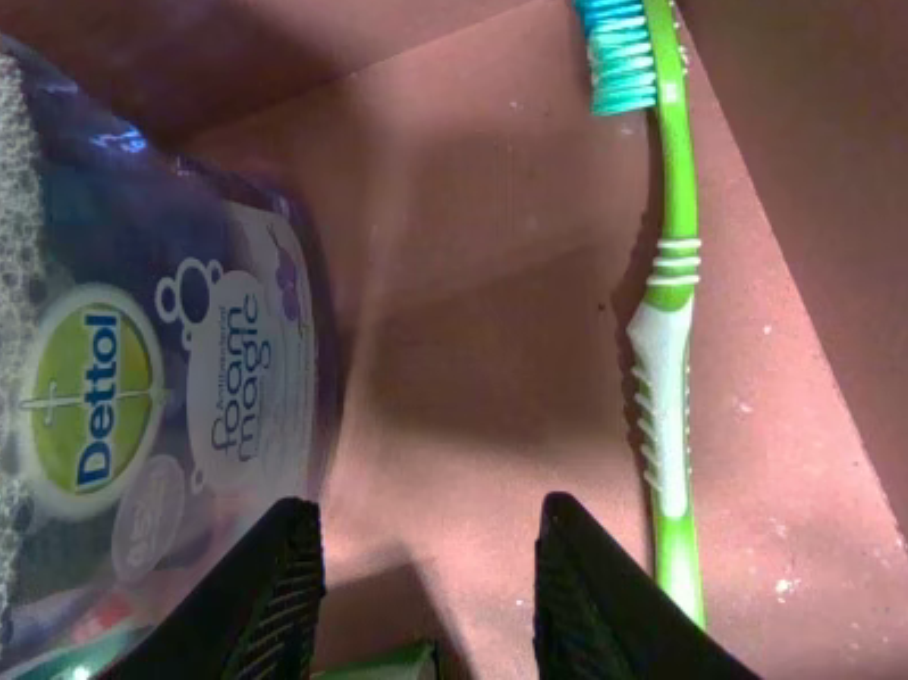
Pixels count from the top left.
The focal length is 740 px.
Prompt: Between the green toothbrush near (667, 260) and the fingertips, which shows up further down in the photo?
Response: In the photo, the fingertips appear further down.

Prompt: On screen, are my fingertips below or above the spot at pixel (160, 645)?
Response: In the shot, the fingertips are above the spot at pixel (160, 645).

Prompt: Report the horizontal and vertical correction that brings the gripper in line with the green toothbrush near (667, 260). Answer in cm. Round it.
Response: Right by 5 centimetres and up by 1 centimetre.

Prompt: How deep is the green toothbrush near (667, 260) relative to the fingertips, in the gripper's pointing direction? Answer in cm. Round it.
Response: About 6 centimetres.

